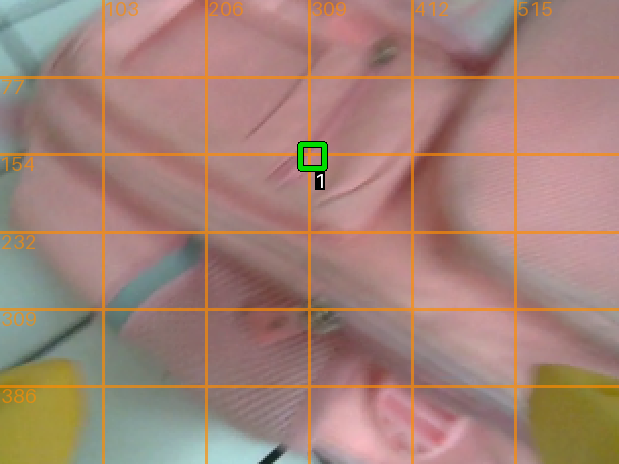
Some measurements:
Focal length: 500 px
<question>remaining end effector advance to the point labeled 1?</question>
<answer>13.0 centimetres</answer>
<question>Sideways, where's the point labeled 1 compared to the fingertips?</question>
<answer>Right: 0.5 centimetres</answer>
